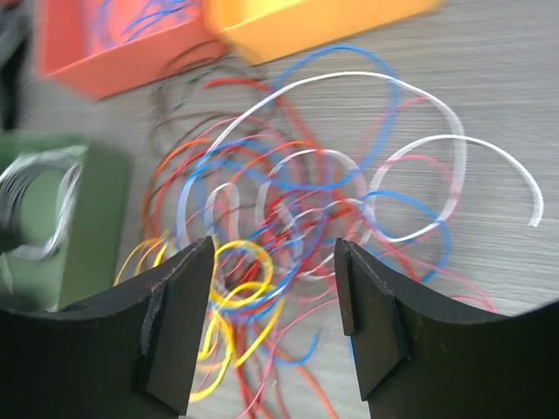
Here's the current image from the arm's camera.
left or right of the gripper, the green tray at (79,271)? Left.
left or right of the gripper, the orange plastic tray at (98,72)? Left.
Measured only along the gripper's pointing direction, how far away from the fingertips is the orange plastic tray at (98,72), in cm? 23.1cm.
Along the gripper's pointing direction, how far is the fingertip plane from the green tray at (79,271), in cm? 6.7cm.
